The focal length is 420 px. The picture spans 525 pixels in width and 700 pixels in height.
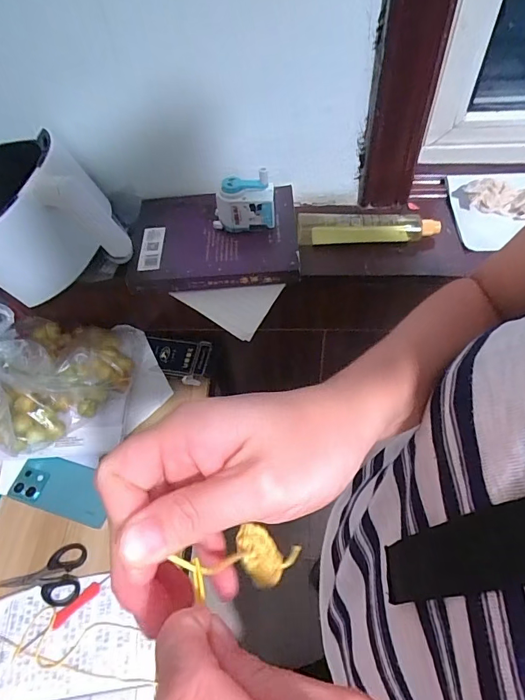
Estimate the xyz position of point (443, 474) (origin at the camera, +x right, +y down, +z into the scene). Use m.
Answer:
(0.095, 0.065, 0.220)

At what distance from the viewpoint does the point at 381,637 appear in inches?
10.80

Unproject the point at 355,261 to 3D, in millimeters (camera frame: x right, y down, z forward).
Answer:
(132, -125, 595)

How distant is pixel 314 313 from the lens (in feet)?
2.192

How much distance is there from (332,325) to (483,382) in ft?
1.590

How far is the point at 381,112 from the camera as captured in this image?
0.552 meters

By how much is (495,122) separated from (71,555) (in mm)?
908

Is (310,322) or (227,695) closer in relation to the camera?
(227,695)

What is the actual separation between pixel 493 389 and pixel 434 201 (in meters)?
0.541

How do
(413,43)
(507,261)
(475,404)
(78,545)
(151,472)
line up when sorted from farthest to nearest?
(78,545) > (413,43) > (507,261) > (475,404) > (151,472)

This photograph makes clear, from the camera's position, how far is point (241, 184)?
21.95 inches

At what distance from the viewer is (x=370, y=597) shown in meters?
0.292

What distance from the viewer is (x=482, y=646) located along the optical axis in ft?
0.582

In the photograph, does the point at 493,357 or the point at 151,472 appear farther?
the point at 493,357

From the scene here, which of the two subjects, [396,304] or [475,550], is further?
[396,304]

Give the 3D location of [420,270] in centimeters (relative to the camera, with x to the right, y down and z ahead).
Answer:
(21.7, -11.0, 58.0)

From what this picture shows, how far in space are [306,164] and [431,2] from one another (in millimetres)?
226

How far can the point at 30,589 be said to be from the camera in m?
0.559

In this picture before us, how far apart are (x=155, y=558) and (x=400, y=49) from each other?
1.909ft

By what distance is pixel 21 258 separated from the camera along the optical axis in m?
0.536

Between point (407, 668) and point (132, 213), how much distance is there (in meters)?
0.646

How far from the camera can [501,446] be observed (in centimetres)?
18.7

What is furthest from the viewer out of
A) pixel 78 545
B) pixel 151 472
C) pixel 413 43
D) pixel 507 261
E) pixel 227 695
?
pixel 78 545
